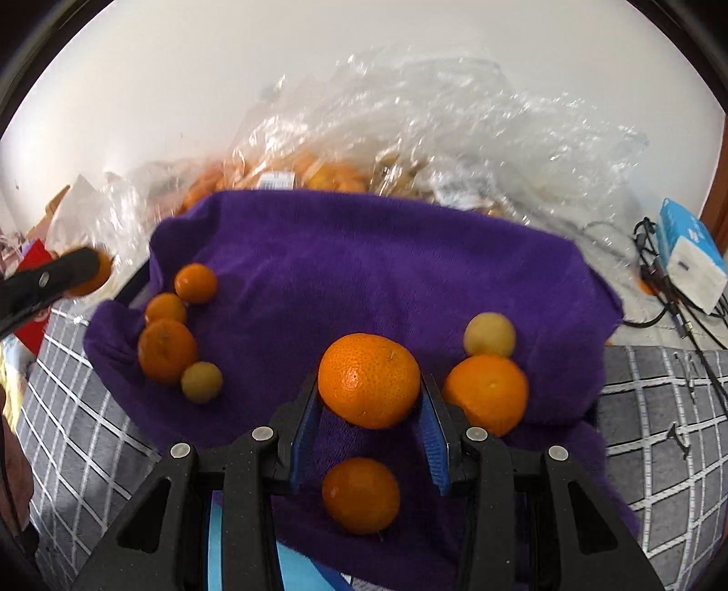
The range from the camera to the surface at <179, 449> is 6.1cm.
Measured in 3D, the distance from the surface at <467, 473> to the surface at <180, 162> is 43.3cm.
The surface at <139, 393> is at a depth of 12.7cm.
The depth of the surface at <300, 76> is 20.5cm.
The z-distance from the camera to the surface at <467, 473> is 6.5cm.
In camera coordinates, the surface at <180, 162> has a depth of 28.0cm.
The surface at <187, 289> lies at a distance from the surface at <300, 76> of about 23.4cm.
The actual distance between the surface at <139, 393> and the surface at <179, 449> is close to 11.1cm.
